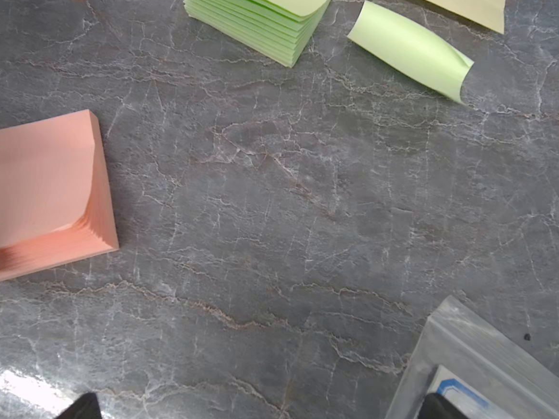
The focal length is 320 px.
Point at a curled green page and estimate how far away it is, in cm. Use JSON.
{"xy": [386, 33], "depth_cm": 20.8}
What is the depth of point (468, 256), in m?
0.18
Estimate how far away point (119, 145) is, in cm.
19.5
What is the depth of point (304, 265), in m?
0.18
